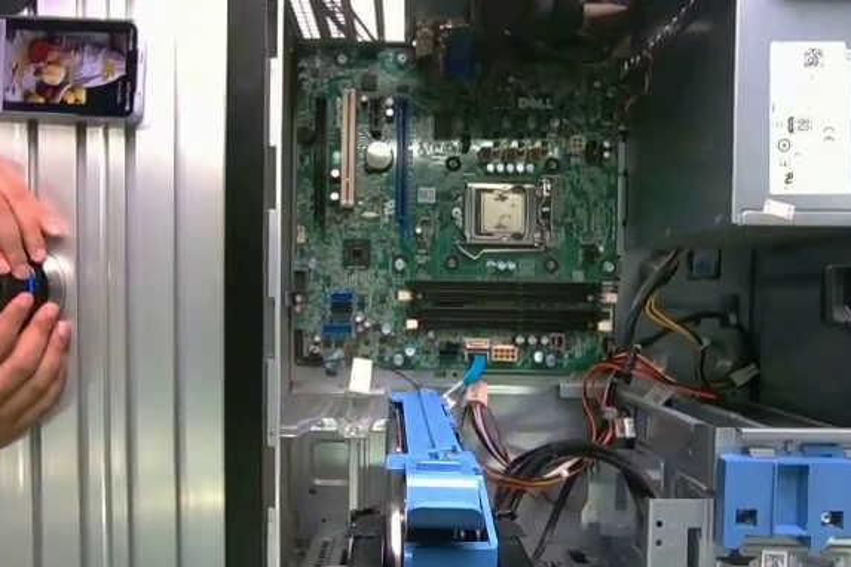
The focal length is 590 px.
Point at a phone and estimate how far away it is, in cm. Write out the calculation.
Pixel: (57, 67)
Opposite edges: (38, 115), (42, 18)
Span in pixels = sqrt((42 - 38)^2 + (115 - 18)^2) = 97 px
Actual span ≈ 7.5 cm
Depth = focal length * actual span / span in pixels = 590 * 7.5 / 97 = 45.6 cm
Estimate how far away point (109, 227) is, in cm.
46.9
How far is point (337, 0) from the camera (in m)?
0.37
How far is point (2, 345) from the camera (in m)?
0.42
